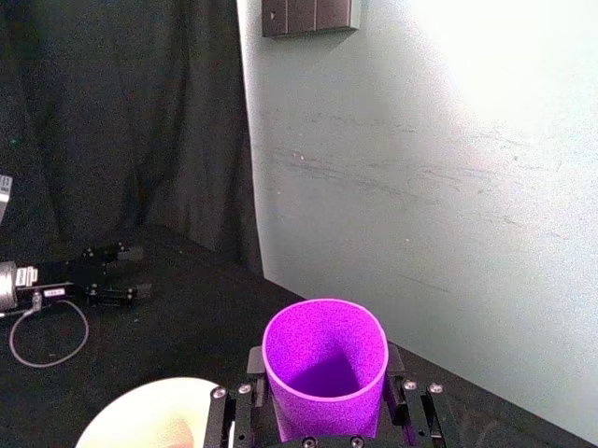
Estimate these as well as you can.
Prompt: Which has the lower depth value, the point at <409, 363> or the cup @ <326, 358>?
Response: Closer: the cup @ <326, 358>

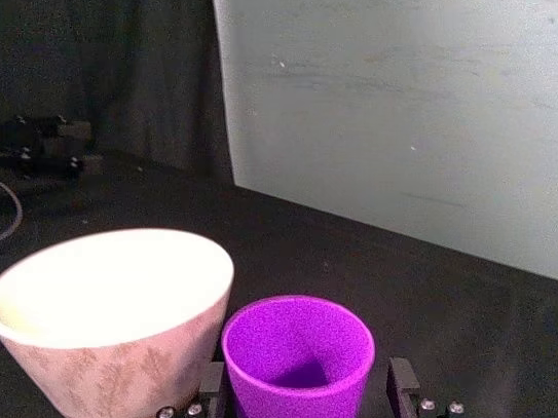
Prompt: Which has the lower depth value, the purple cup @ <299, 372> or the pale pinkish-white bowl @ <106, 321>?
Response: Closer: the purple cup

